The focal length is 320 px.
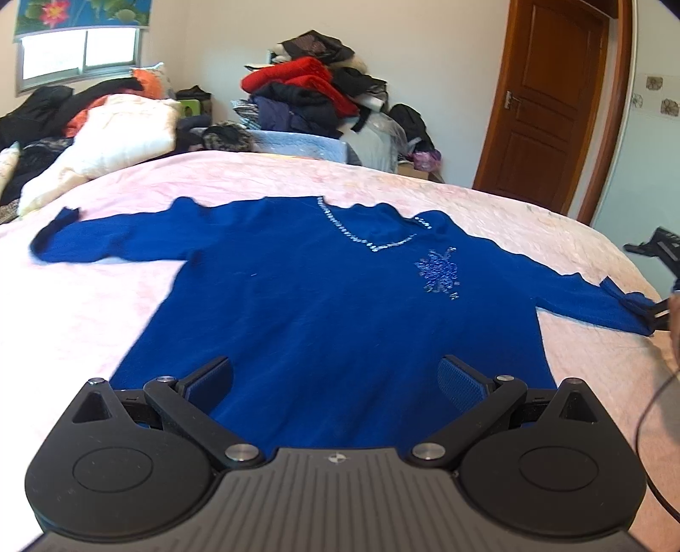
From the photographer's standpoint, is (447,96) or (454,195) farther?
(447,96)

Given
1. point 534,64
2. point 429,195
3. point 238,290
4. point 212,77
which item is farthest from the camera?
point 212,77

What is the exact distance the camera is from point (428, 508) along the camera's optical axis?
0.044 m

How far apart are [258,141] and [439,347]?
989mm

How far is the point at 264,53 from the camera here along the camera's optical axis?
209.4cm

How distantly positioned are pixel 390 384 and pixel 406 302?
0.393ft

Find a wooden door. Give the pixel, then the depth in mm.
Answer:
(548, 102), 1812 mm

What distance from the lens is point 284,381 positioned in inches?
9.44

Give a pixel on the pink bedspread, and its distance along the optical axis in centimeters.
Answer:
(383, 187), 66.4 centimeters

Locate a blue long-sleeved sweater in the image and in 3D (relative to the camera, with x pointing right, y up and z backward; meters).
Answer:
[323, 297], at (-0.015, -0.017, -0.336)

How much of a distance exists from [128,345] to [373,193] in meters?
0.513

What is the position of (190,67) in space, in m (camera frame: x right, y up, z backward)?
(-1.372, 1.996, -2.230)

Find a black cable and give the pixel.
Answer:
[639, 429]

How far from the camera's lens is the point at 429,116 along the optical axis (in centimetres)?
214.6

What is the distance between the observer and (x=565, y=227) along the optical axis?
65.4cm

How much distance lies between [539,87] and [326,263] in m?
2.588

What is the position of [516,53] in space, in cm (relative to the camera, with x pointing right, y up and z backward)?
(136.5, 174.5, -167.4)

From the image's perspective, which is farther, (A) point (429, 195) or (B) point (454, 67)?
(B) point (454, 67)

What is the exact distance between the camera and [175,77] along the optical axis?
7.264ft

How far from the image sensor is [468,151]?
2.224 metres

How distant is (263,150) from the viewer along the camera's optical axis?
1011mm
